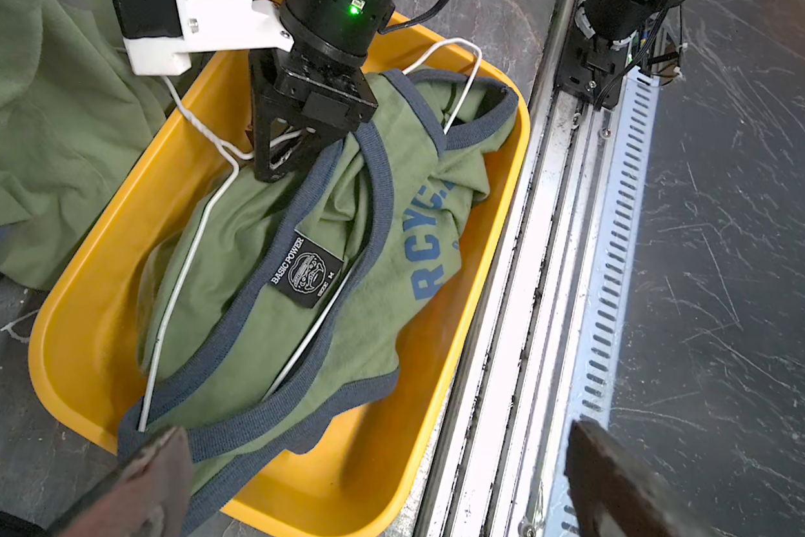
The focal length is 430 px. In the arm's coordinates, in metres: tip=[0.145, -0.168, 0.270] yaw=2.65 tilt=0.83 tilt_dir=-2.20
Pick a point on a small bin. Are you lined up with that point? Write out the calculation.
Small bin: at (324, 498)
Where the gripper would land if it went straight down: (334, 403)
Offset right in the picture ≈ -0.004 m
Offset up in the picture ≈ -0.059 m
Picture right, in the arm's axes = (cos(yaw), sin(yaw)) = (cos(2.65), sin(2.65)) = (-0.882, 0.472)
Picture up, in the arm's axes = (-sin(yaw), cos(yaw)) = (-0.472, -0.882)
Move = offset right × picture right + offset up × picture up = -0.004 × (-0.882, 0.472) + (-0.059) × (-0.472, -0.882) = (0.031, 0.050) m
New position = tip + move = (0.145, -0.168) + (0.031, 0.050) = (0.176, -0.118) m
Distance to move = √(0.031² + 0.050²) = 0.059 m
Lined up (within 0.02 m)? 0.059 ≥ 0.02, so no
